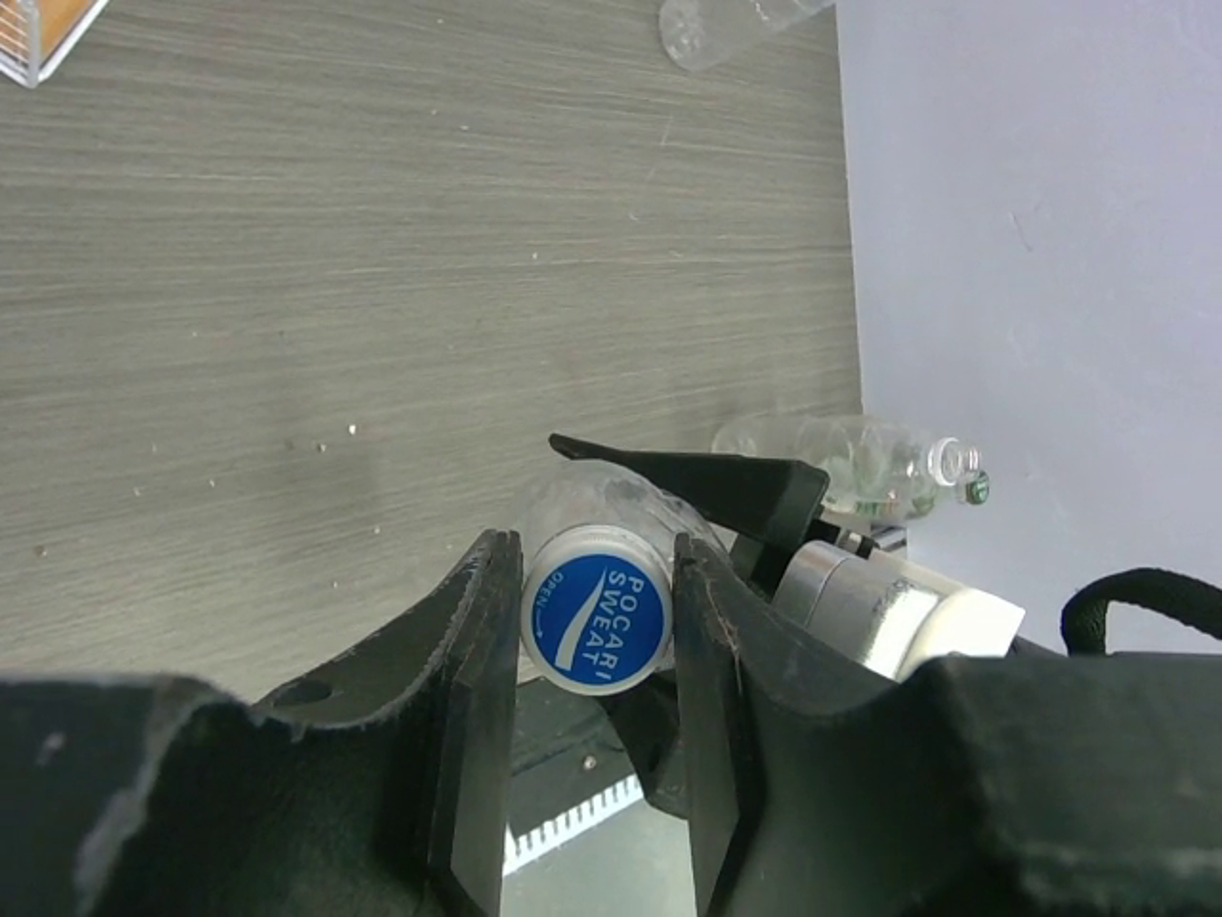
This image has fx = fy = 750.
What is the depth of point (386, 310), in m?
0.45
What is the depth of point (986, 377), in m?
0.69
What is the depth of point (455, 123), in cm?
47.2
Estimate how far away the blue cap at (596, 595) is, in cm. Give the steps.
Real span ≈ 3.1 cm
Endpoints: (596, 526), (596, 694)
Apparent span = 694 - 526 = 168 px
Distance = focal length * real span / apparent span = 750 * 3.1 / 168 = 13.8 cm
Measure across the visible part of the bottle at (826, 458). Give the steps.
Real span ≈ 21.2 cm
Endpoints: (717, 432), (986, 498)
Apparent span = sqrt((986 - 717)^2 + (498 - 432)^2) = 277 px
